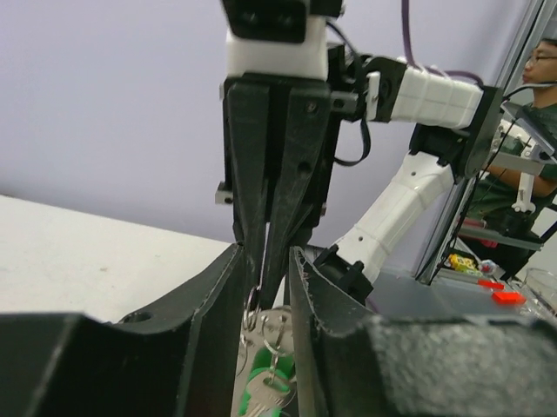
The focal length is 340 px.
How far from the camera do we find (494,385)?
2.9 centimetres

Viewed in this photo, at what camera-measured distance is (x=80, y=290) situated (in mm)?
529

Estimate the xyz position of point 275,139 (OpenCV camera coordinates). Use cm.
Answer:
(-0.1, -4.2, 19.8)

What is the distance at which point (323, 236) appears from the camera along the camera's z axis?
82.2cm

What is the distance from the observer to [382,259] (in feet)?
1.520

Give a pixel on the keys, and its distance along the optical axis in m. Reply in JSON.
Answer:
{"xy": [277, 334], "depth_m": 0.171}

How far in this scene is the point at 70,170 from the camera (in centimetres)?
77.6

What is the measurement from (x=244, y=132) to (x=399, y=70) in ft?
0.614

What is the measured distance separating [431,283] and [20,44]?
3.301ft

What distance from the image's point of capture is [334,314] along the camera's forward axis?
0.076 m

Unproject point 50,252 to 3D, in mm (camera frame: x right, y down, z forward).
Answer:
(-403, 71, 602)

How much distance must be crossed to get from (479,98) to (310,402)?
0.464 meters

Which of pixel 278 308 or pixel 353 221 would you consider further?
pixel 353 221

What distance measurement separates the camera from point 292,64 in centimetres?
18.6

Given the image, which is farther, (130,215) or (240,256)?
(130,215)

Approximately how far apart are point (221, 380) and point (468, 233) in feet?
4.388

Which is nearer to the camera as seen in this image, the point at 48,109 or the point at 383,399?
the point at 383,399

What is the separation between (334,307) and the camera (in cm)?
8.1
